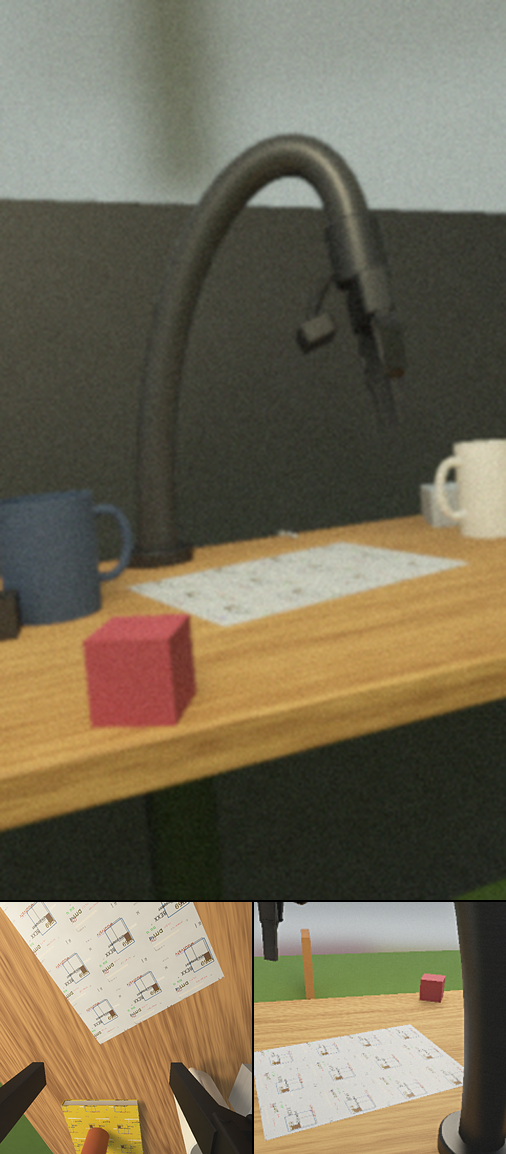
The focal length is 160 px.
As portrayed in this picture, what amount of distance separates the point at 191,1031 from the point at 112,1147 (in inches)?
11.78

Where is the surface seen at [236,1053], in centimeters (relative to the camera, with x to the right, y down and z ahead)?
(17.4, 3.9, 26.1)

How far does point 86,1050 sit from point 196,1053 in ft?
0.609

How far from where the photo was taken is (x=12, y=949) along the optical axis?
0.783ft

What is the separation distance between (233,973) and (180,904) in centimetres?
11.1

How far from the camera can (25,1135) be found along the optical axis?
171.4cm

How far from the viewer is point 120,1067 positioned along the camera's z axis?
0.965 ft

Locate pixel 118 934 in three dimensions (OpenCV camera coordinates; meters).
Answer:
(-0.010, -0.123, 0.217)

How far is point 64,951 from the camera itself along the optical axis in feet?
0.761

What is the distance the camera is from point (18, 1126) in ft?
5.470

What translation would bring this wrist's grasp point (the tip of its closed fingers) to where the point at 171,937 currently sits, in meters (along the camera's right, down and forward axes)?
(0.071, -0.150, 0.096)

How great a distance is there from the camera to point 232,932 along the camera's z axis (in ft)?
0.670

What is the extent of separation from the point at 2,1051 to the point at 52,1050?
0.325 ft

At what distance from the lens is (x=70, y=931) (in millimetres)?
222

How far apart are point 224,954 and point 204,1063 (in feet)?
0.544

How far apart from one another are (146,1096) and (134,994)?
0.193 meters

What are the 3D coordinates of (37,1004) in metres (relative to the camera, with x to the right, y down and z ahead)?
(-0.145, -0.039, 0.266)

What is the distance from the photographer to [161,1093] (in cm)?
30.5

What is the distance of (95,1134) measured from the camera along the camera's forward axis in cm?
31.9
